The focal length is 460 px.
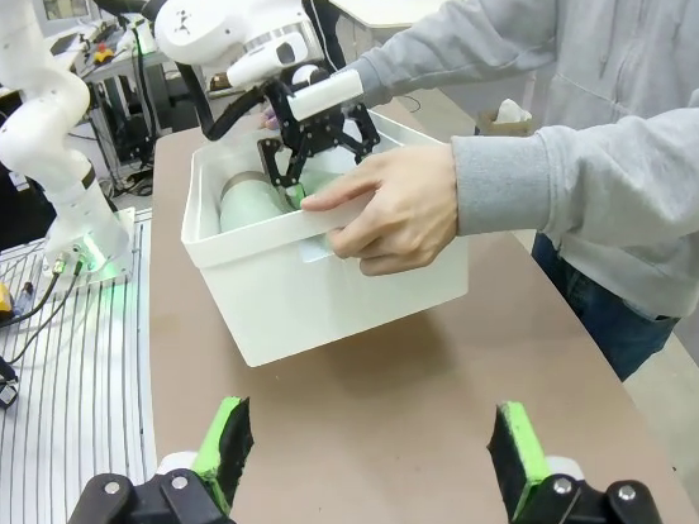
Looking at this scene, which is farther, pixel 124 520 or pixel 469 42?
pixel 469 42

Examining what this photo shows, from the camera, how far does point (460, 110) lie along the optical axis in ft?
9.846

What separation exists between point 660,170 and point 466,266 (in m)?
0.236

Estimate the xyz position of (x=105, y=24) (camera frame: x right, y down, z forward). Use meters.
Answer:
(-1.629, -1.604, 2.458)

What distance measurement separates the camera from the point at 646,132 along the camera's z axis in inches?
12.51

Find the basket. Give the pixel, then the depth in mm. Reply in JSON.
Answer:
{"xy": [305, 280], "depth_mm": 433}

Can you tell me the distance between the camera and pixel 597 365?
546mm

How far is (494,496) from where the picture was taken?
439 millimetres

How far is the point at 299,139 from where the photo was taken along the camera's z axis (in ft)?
1.654

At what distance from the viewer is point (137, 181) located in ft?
8.159

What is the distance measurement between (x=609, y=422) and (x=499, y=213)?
34.7 cm

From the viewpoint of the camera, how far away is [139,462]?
0.611m

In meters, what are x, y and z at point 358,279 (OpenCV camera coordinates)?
(0.009, 0.017, 0.452)

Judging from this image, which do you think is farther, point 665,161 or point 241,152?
point 241,152

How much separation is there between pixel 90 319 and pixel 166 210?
10.97 inches

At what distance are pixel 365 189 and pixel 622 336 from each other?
1.781ft

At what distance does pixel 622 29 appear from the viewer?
42.9cm
